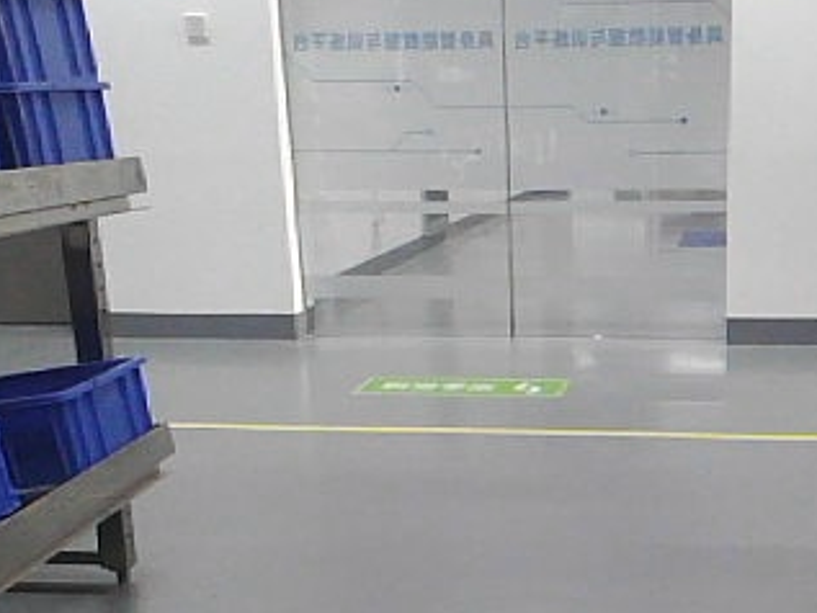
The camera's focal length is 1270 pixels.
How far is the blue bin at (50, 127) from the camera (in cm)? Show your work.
Actual size ~ 13.0 cm
Opposite edges: (46, 86), (54, 163)
Apparent size = sqrt((54 - 46)**2 + (163 - 86)**2) = 77 px
Distance from the camera = focal length * actual size / apparent size = 1270 * 13.0 / 77 = 214.4 cm
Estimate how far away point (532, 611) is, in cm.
255.7
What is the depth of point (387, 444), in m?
3.81
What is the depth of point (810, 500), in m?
3.21
